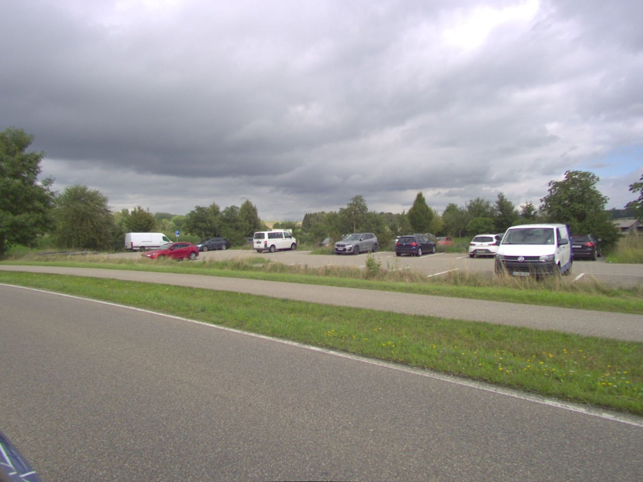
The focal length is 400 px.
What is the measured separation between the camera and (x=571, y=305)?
30.7 ft

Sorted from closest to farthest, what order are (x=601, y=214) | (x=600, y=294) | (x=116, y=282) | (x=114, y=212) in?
(x=600, y=294) < (x=116, y=282) < (x=601, y=214) < (x=114, y=212)

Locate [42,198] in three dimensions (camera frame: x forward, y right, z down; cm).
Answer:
(3526, -2494, -370)

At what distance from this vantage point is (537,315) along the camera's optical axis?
8.44 meters

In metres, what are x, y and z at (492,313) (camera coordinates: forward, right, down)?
(8.73, 3.68, 1.51)

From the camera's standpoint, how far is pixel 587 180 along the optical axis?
26.3 m

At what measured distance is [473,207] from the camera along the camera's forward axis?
186 feet

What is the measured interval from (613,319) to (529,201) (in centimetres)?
4800

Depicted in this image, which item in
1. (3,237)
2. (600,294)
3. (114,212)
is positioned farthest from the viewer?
(114,212)

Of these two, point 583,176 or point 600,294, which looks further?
point 583,176

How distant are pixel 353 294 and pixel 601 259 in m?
18.1

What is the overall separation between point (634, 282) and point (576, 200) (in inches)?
618

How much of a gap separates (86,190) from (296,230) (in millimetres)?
31947

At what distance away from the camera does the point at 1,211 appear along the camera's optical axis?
31622 millimetres

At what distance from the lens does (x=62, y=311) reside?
28.4 ft

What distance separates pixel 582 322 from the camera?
769 centimetres

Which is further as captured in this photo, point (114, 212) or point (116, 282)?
point (114, 212)

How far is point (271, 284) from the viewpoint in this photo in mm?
14655

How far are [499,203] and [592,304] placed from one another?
1890 inches

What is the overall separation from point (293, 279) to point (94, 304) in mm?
7390

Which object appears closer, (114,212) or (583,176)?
(583,176)

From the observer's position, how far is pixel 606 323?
7.52 meters

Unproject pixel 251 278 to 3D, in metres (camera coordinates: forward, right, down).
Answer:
(16.39, -2.86, 1.50)
